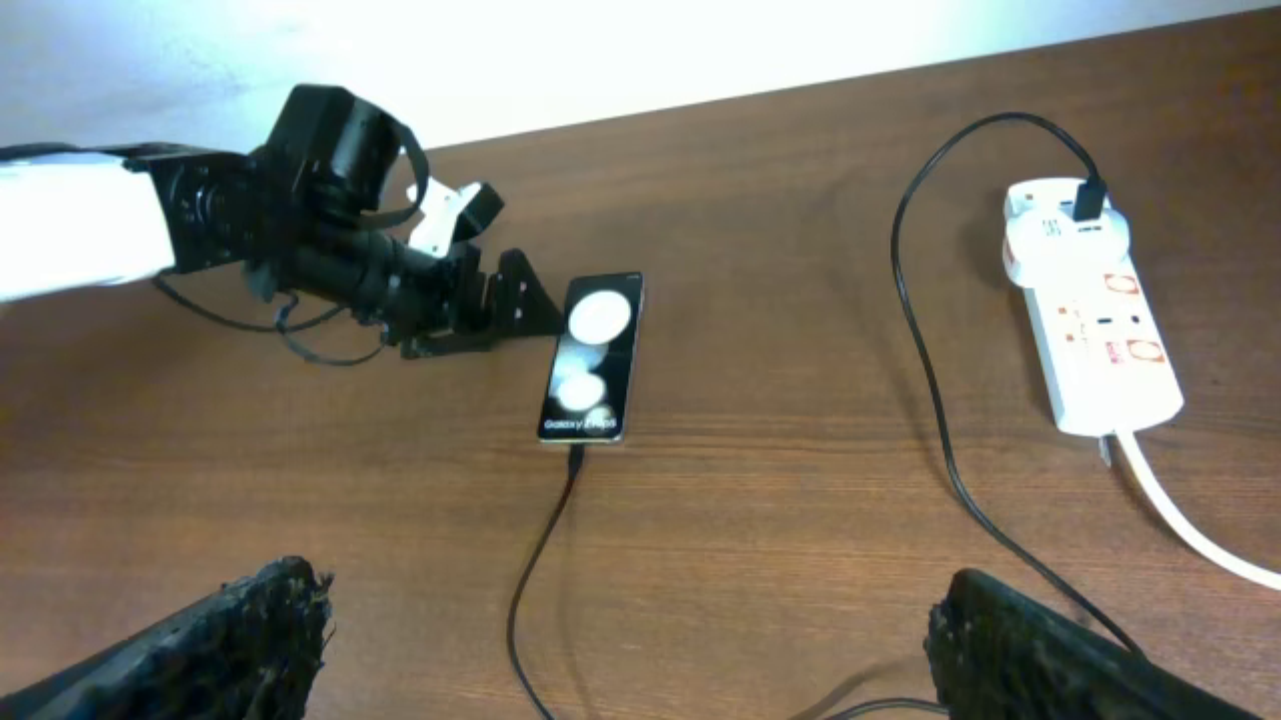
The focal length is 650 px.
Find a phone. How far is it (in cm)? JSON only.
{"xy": [589, 381], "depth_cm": 53.0}
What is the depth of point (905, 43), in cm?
63.1
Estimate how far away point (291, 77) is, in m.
0.731
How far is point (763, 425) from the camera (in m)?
0.474
